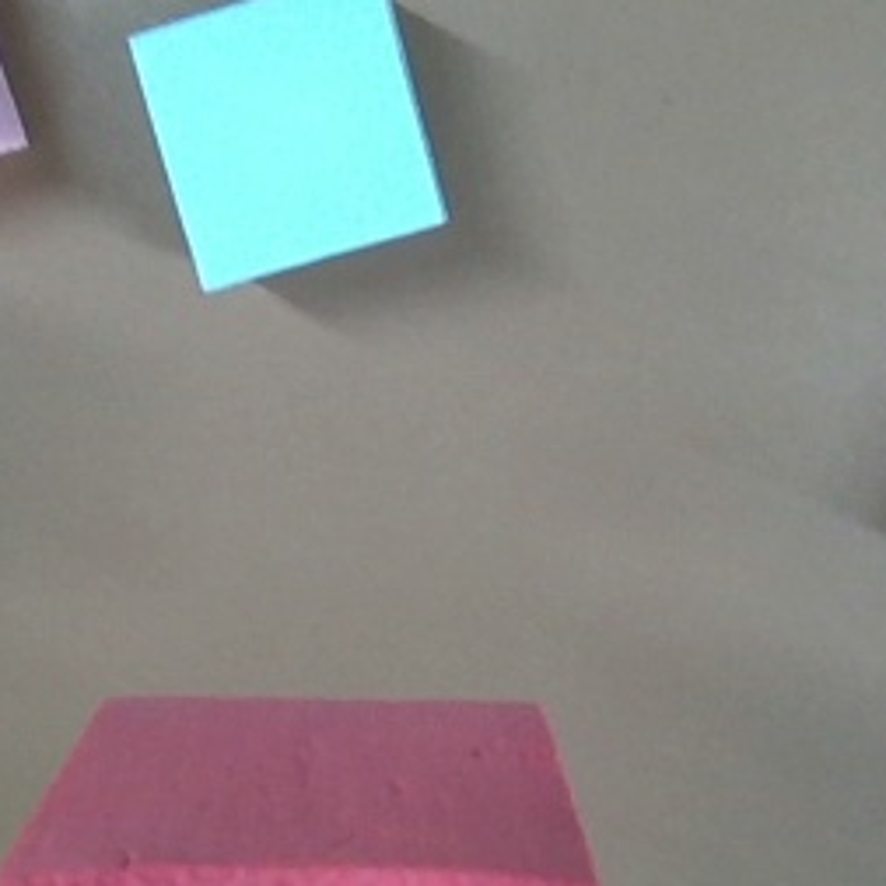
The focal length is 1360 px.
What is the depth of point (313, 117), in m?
0.31
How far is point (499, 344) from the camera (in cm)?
38.3
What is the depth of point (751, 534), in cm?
39.2
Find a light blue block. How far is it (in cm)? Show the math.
Pixel: (281, 96)
Edges: (252, 0), (329, 254)
Size in pixels = √((329 - 252)² + (254 - 0)²) = 265 px
Real size ≈ 5.9 cm
Depth = focal length × real size / size in pixels = 1360 × 5.9 / 265 = 30.3 cm
